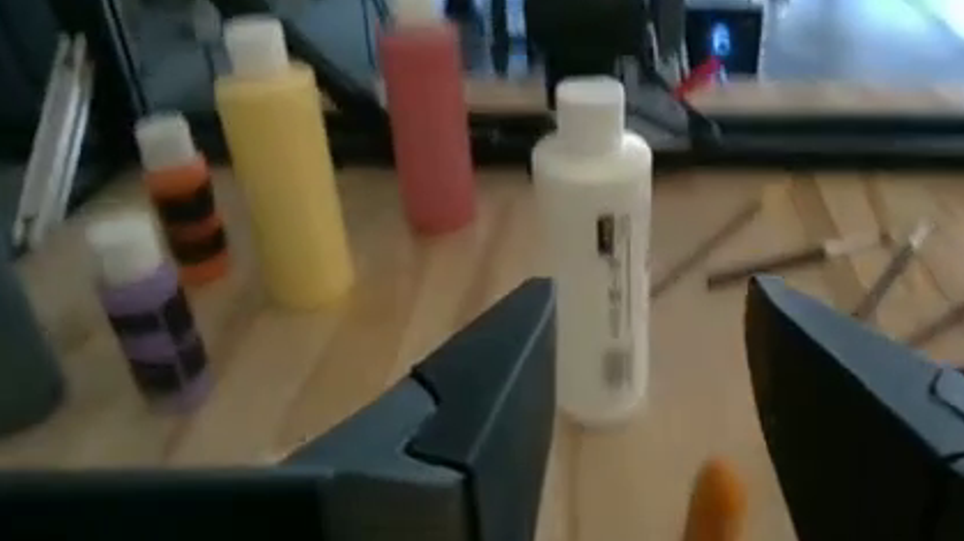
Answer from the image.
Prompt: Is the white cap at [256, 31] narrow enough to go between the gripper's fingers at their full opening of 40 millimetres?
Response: yep

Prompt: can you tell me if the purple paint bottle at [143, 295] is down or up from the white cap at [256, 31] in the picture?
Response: down

